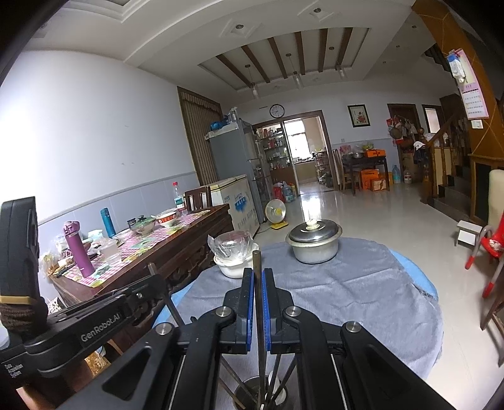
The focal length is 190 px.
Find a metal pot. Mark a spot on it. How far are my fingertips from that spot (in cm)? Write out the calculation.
Where the fingertips would meet: pixel (257, 275), depth: about 12.9 cm
Metal pot: pixel (314, 239), depth: about 65.1 cm
Ahead = object depth - fingertip depth = 65.1 - 12.9 = 52.2 cm
Right of the fingertips: about 20.3 cm
Down from the fingertips: about 2.4 cm
Total distance = sqrt(ahead^2 + right^2 + down^2) = sqrt(52.2^2 + 20.3^2 + 2.4^2) = 56.1 cm
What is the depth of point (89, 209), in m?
1.111
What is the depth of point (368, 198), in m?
3.232
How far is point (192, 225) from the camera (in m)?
0.851
